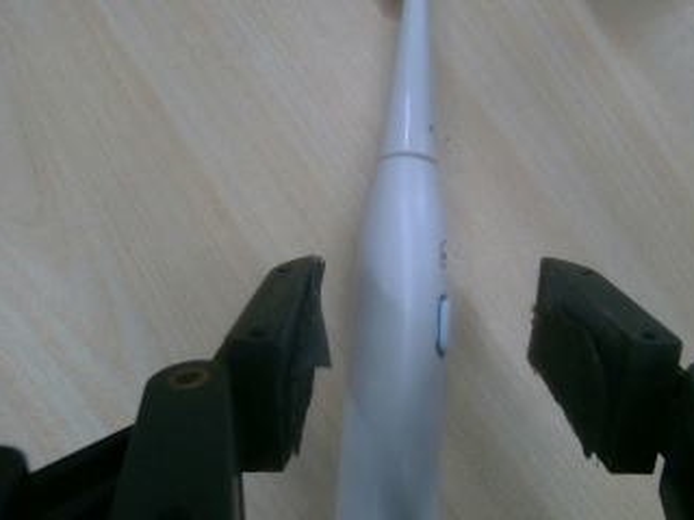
Operator: depth of point x=59, y=445
Robot: It's about 136 mm away.
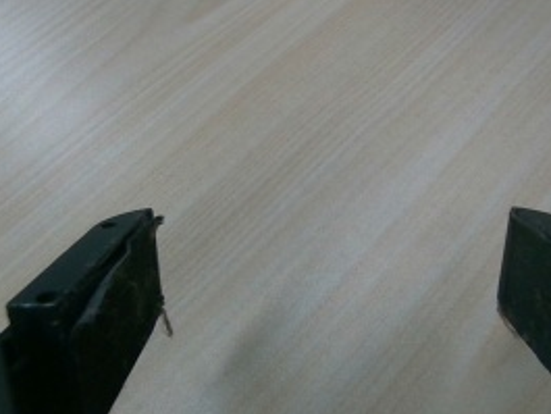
Operator: depth of point x=90, y=23
Robot: It's about 229 mm away.
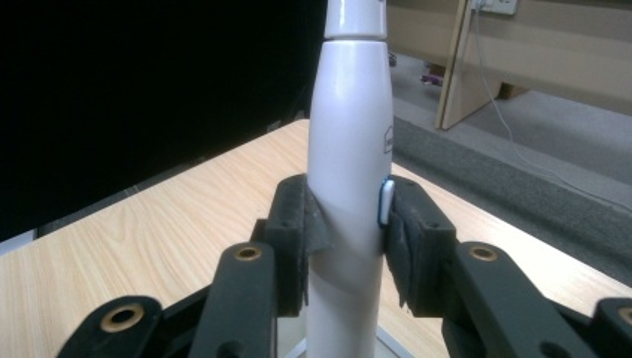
Operator: depth of point x=531, y=155
Robot: It's about 1682 mm away.
